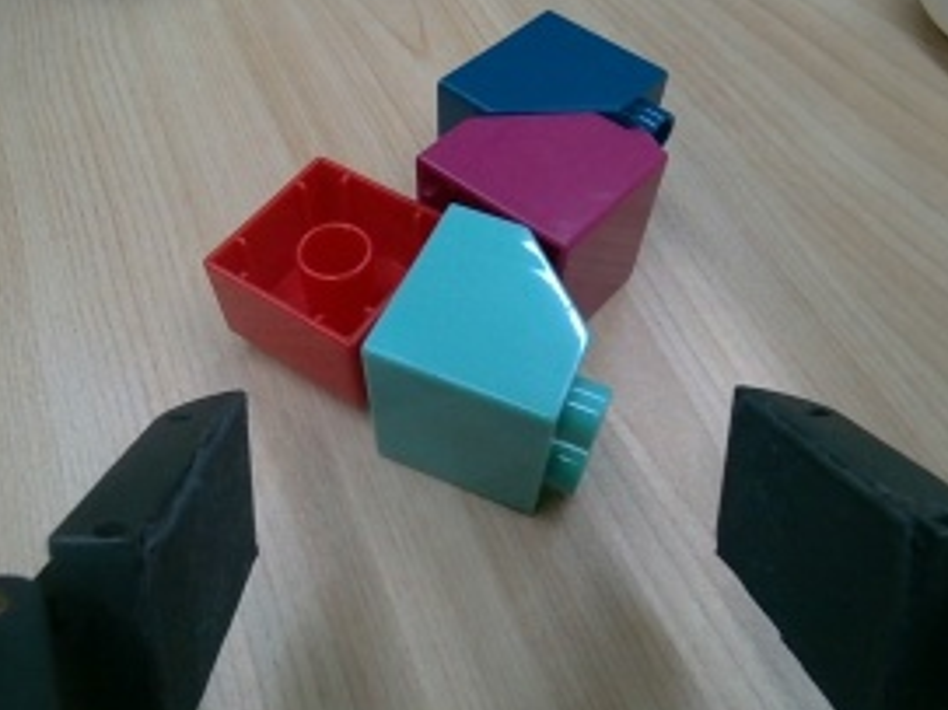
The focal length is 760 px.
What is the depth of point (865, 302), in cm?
14.7
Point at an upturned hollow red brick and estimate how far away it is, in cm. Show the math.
Location: (306, 278)
Edges: (274, 353), (363, 175)
Apparent size = √((363 − 274)² + (353 − 175)²) = 199 px
Physical size ≈ 3.5 cm
Depth = focal length × physical size ÷ apparent size = 760 × 3.5 ÷ 199 = 13.4 cm
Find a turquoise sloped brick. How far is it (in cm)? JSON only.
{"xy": [477, 375], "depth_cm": 10.3}
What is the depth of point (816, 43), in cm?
19.0
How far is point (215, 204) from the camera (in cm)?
16.5
